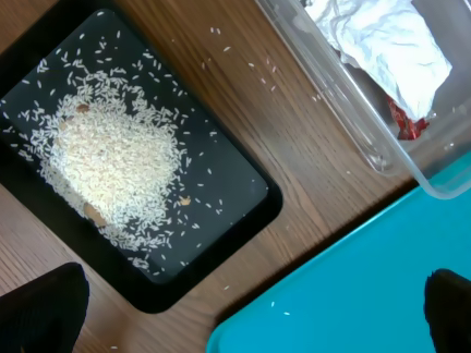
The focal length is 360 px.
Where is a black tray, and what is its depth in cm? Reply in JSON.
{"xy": [239, 183], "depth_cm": 37.2}
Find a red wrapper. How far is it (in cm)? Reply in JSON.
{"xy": [411, 128], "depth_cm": 33.1}
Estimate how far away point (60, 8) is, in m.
0.318
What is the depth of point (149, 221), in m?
0.370
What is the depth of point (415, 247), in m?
0.405
